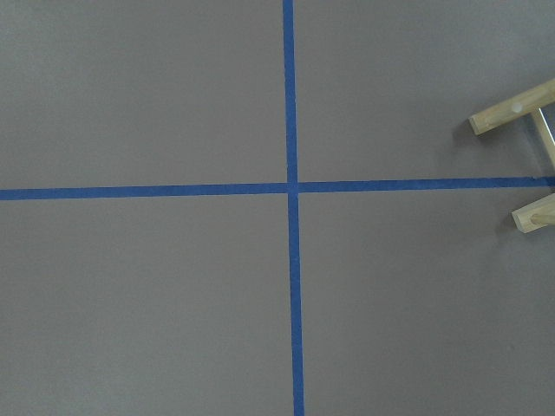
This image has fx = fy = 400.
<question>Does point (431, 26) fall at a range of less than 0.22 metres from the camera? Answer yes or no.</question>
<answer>No.</answer>
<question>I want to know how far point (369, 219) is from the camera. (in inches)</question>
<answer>I'd say 16.1 inches.</answer>
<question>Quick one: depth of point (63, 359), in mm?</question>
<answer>Around 407 millimetres.</answer>
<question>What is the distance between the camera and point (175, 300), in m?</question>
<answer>0.408 metres, roughly.</answer>
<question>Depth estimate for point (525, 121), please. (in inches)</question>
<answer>16.0 inches, roughly.</answer>
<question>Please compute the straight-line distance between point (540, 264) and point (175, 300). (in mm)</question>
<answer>Looks like 373 millimetres.</answer>
